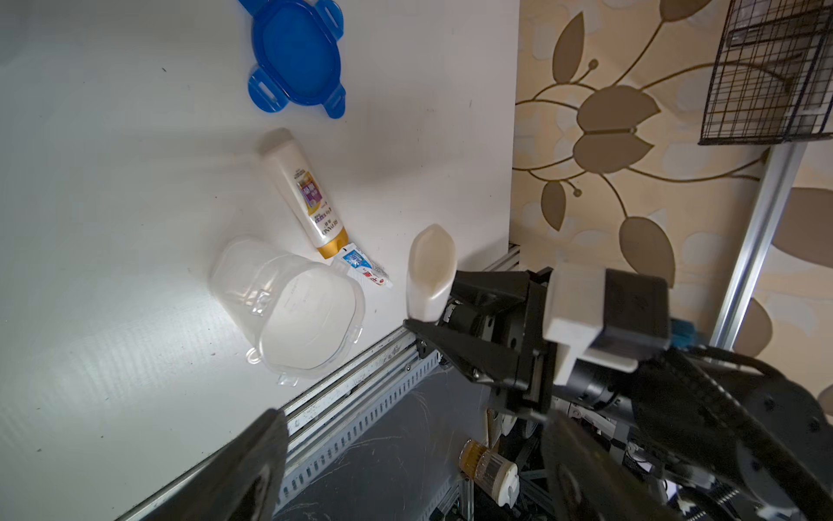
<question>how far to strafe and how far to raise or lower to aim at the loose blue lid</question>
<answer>Go 115 millimetres to the left and 124 millimetres up.</answer>
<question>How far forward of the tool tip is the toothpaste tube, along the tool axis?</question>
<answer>Approximately 286 millimetres.</answer>
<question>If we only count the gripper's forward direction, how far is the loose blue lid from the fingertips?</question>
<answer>Approximately 268 millimetres.</answer>
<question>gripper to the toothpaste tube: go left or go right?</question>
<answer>It's left for the toothpaste tube.</answer>
